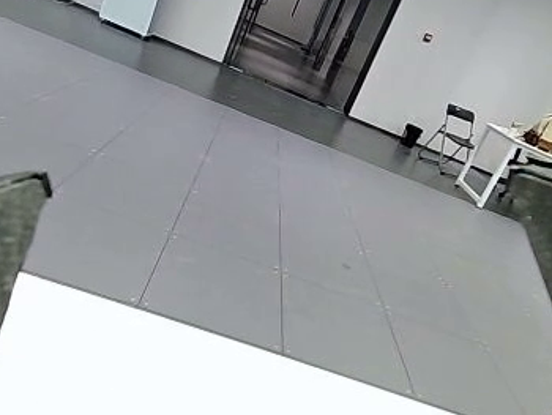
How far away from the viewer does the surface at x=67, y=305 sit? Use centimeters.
The surface at x=67, y=305 appears at a camera distance of 41.0 centimeters.
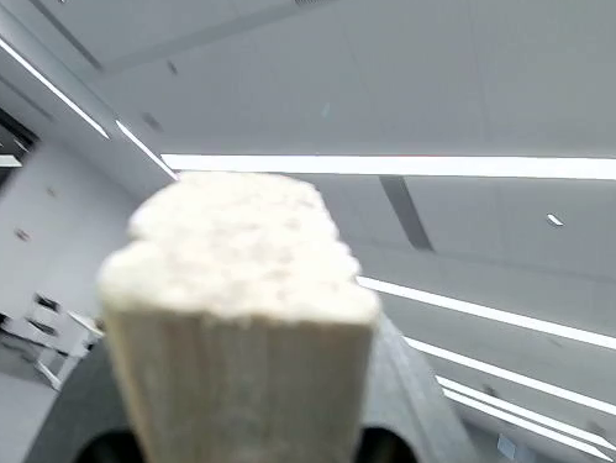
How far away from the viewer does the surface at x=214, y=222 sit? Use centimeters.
The surface at x=214, y=222 appears at a camera distance of 6.3 centimeters.
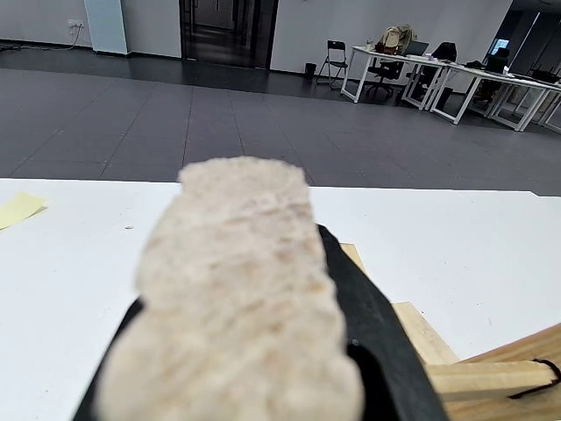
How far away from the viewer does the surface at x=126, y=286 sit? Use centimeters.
The surface at x=126, y=286 appears at a camera distance of 26.1 centimeters.
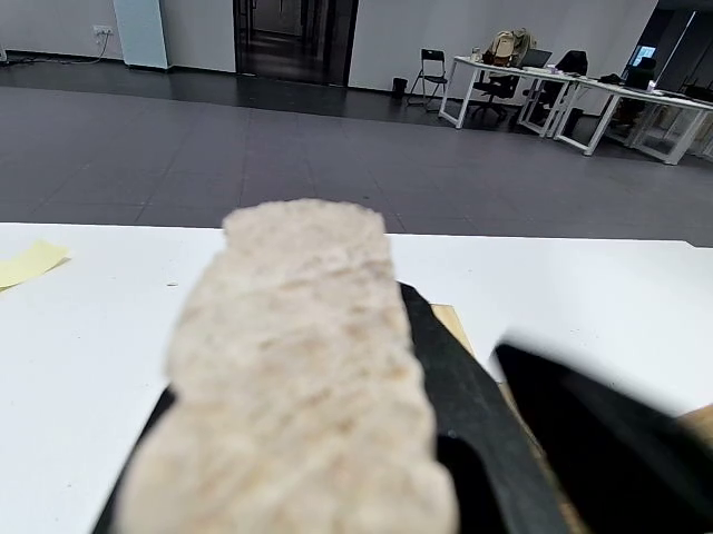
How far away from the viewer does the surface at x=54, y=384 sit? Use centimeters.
The surface at x=54, y=384 appears at a camera distance of 22.7 centimeters.
